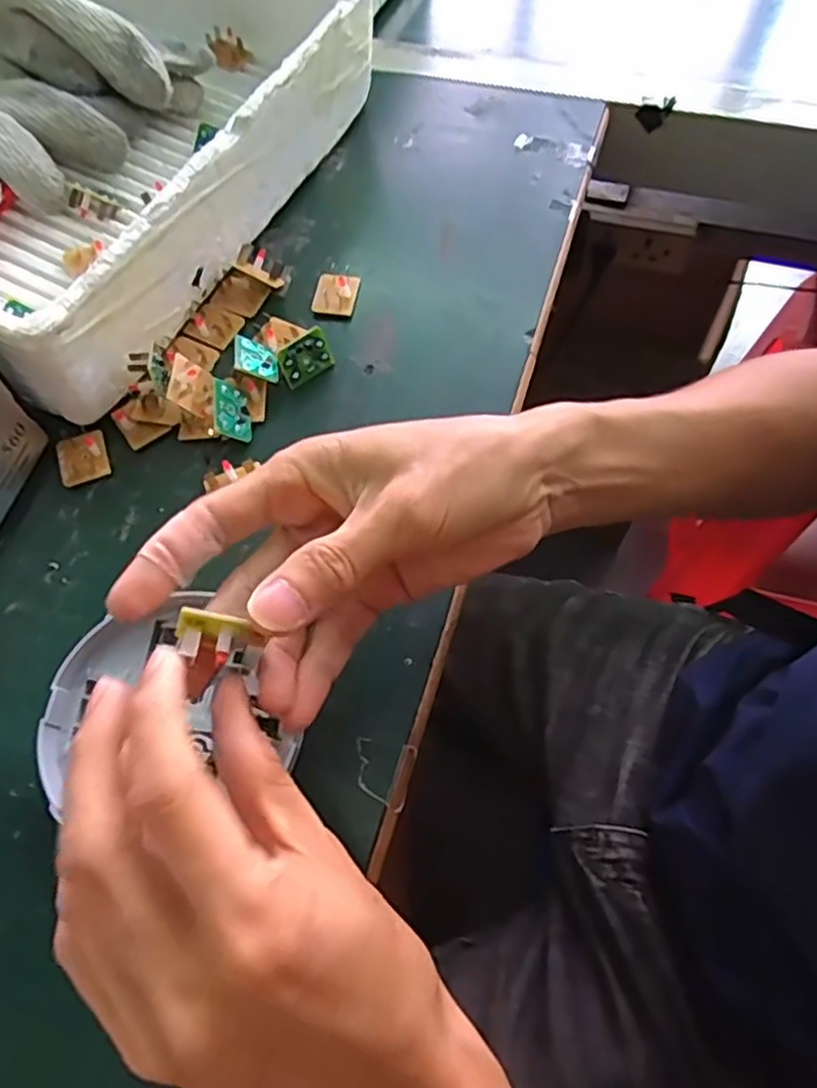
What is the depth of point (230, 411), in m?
0.358
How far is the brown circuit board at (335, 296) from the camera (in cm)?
40.9
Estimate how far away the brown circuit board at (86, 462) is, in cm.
36.5
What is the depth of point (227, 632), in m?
0.206
